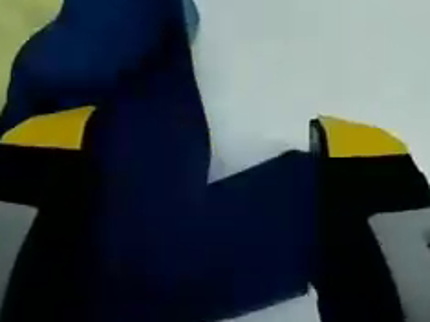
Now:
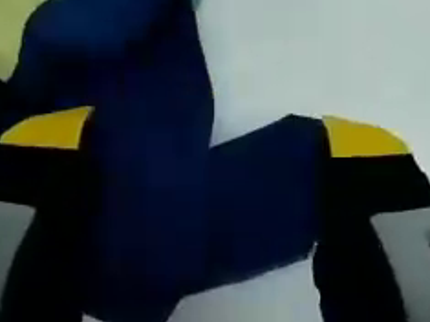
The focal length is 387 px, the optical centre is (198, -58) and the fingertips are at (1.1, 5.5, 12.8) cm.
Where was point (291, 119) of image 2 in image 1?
[291, 154]
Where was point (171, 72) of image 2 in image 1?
[164, 104]
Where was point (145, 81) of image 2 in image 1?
[138, 118]
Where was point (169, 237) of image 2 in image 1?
[164, 275]
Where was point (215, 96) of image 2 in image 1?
[210, 133]
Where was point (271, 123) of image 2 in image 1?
[270, 159]
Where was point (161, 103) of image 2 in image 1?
[155, 140]
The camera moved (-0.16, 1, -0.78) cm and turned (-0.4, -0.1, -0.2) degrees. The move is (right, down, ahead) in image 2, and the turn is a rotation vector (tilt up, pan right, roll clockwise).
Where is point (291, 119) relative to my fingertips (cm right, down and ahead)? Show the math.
In image 1: (291, 154)
Lens distortion: too large to triangulate
Depth ≈ 13.5 cm
Right of the camera ≈ 3.6 cm
Down from the camera ≈ 6.9 cm
Offset = (right, down, depth) − fingertips = (3.6, 6.9, 13.5) − (1.1, 5.5, 12.8) = (2.5, 1.4, 0.7) cm
Would the fingertips close on that exact spot? maybe
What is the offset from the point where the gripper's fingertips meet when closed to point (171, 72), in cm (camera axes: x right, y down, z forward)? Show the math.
In image 1: (164, 104)
Lens distortion: too large to triangulate
Depth ≈ 14.9 cm
Right of the camera ≈ -1.1 cm
Down from the camera ≈ 5.2 cm
Offset = (right, down, depth) − fingertips = (-1.1, 5.2, 14.9) − (1.1, 5.5, 12.8) = (-2.2, -0.3, 2.1) cm
Would the fingertips close on that exact spot? no
